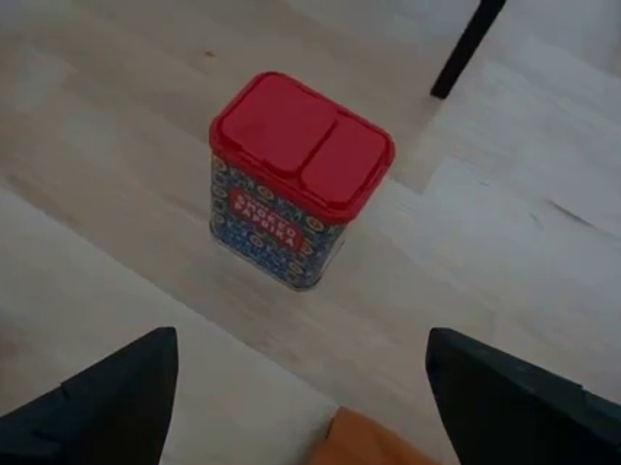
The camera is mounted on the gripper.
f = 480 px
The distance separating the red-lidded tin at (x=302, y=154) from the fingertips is 9.3 cm.
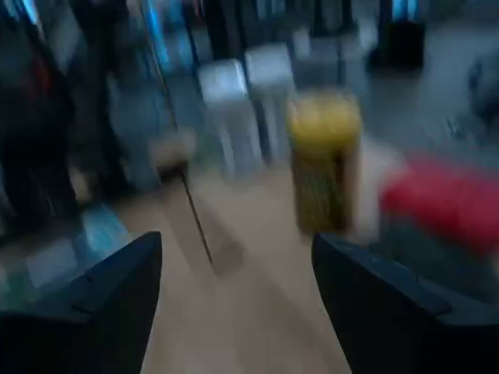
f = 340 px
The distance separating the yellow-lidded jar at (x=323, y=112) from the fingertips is 15.7 cm.
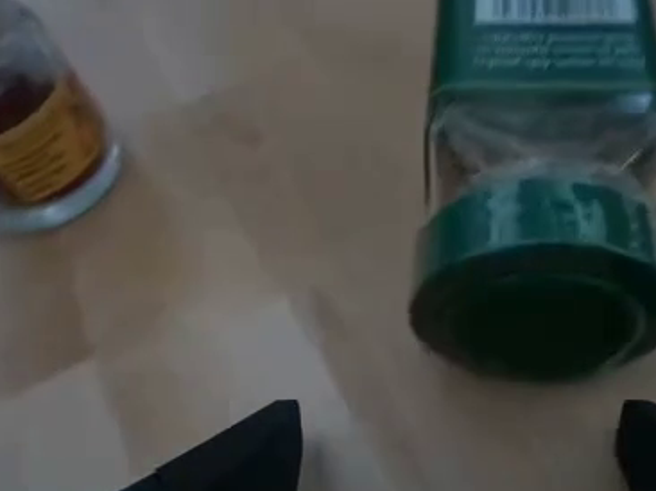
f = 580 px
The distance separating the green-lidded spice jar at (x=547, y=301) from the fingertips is 3.2 cm.
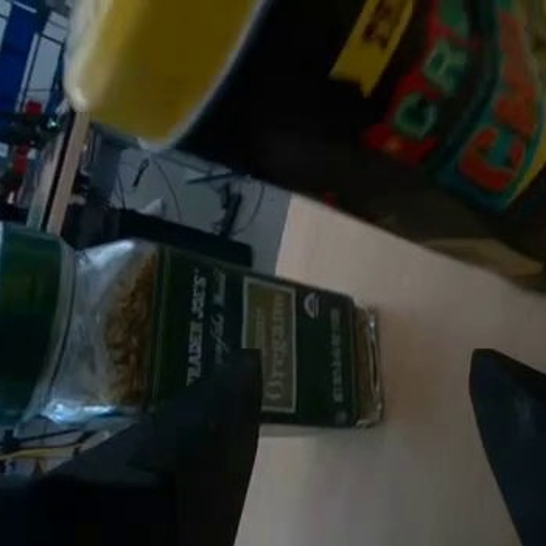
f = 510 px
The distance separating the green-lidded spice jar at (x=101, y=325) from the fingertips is 5.8 cm.
